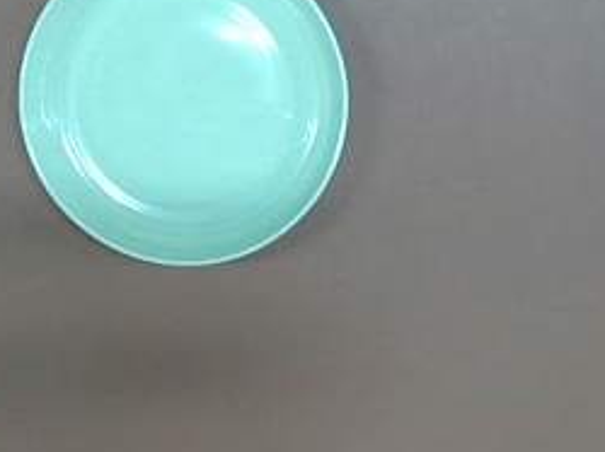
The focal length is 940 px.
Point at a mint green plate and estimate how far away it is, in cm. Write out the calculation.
Location: (187, 100)
Endpoints: (19, 79), (346, 120)
Size in pixels = √((346 − 19)² + (120 − 79)²) = 330 px
Actual size ≈ 19.8 cm
Depth = focal length × actual size / size in pixels = 940 × 19.8 / 330 = 56.4 cm
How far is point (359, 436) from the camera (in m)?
0.624
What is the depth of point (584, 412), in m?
0.617
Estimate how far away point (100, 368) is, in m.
0.620
